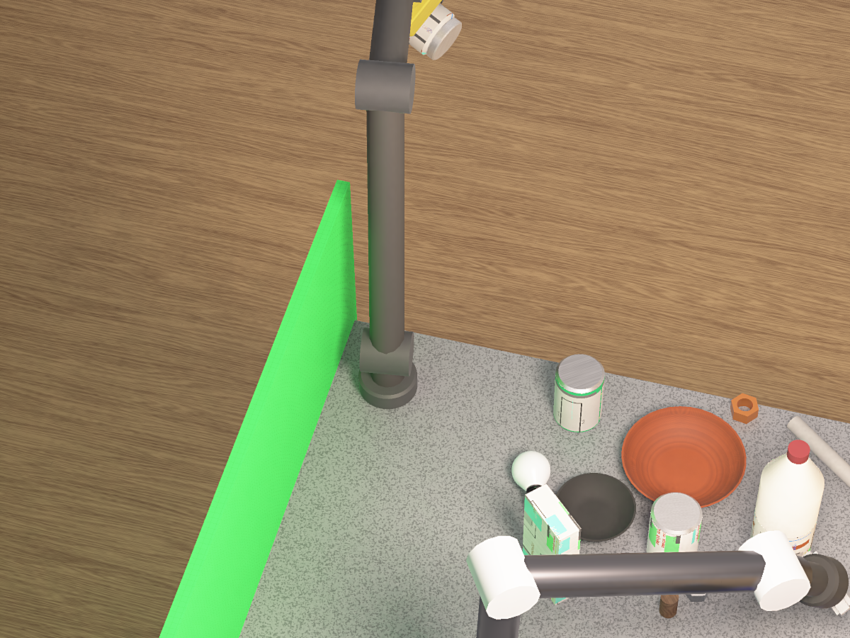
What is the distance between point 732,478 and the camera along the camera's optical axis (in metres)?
3.60

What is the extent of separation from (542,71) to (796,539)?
2181 mm

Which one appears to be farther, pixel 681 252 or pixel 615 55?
pixel 615 55

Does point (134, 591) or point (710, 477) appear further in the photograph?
point (134, 591)

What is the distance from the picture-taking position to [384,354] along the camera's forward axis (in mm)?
3630

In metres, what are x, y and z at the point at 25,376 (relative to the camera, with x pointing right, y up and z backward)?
(-0.808, -0.117, -4.859)

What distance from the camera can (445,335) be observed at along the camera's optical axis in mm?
4913

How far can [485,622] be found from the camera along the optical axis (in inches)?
122.83

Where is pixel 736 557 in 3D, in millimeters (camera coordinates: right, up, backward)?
(407, -312, -3146)

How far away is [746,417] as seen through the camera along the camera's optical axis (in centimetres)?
367.3

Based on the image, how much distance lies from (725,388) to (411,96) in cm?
171.2

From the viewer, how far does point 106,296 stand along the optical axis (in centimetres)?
498.4

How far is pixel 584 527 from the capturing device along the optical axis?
140.52 inches

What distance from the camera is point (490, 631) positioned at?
123.14 inches

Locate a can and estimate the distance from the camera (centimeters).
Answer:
[579,393], 359.4 centimeters

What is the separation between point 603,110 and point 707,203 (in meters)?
0.34

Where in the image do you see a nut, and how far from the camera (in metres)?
[746,403], 3.699 metres

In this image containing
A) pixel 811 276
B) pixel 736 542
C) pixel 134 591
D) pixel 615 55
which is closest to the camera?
pixel 736 542

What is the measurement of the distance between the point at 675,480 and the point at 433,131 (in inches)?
70.97
